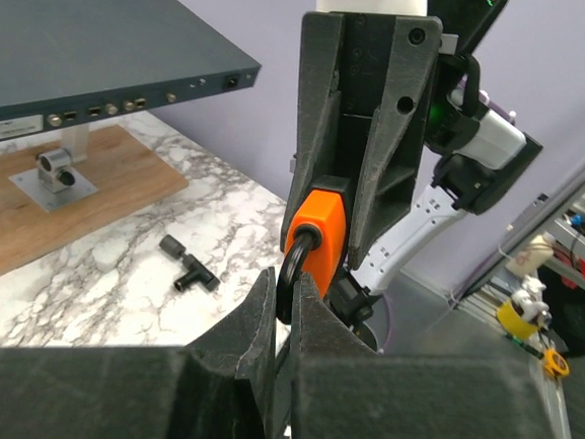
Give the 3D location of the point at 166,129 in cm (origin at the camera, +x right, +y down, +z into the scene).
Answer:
(-30.7, -22.0, 98.6)

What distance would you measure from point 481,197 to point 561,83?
12.48 inches

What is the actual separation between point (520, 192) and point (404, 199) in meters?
0.676

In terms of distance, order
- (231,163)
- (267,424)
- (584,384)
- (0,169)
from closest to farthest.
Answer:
1. (267,424)
2. (0,169)
3. (231,163)
4. (584,384)

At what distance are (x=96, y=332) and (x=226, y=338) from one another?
1.885 ft

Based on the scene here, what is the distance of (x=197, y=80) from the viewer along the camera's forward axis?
1.890ft

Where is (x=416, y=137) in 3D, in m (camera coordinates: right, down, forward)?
(0.066, -0.043, 0.209)

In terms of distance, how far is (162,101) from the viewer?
546mm

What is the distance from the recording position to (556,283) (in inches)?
56.37

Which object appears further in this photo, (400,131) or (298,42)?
(298,42)

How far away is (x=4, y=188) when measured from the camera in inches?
26.39

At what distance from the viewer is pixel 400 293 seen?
89.1cm

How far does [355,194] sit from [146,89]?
413 mm

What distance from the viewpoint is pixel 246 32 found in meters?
0.846

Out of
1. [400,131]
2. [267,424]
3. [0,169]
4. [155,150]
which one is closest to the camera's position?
[267,424]

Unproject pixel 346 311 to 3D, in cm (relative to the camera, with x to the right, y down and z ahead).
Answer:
(8.7, 14.9, 63.5)

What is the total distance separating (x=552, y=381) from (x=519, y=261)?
337 mm

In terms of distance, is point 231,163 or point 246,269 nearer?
point 246,269

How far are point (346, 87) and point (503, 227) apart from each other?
2.438 feet

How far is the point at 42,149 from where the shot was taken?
767mm

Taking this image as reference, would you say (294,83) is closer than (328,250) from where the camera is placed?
No

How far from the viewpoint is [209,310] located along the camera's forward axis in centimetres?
67.1

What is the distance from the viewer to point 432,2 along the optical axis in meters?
0.250
